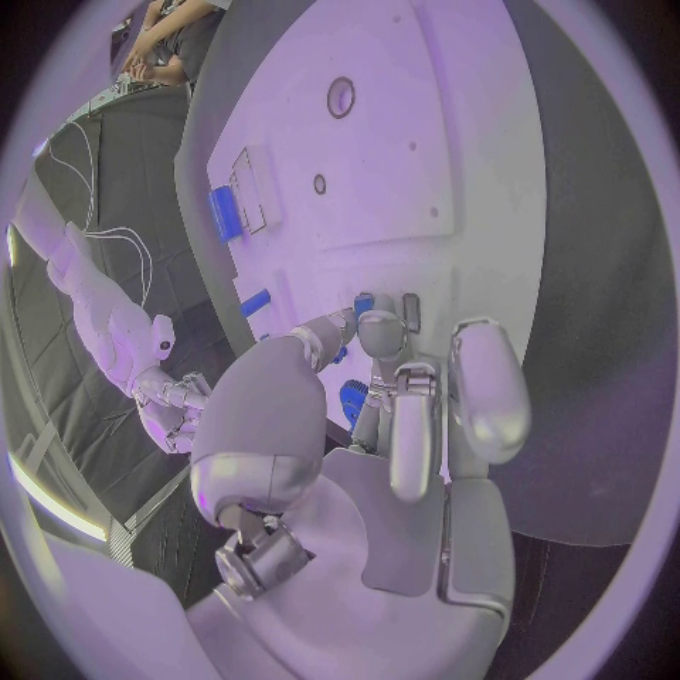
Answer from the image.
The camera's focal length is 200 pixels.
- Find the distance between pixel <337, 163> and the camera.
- 10.7 cm
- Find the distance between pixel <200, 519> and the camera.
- 64.2 cm
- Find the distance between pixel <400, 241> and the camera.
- 11.4 cm
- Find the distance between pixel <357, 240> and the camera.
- 12.5 cm
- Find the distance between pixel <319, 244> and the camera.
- 14.9 cm
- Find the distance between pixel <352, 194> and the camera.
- 11.2 cm
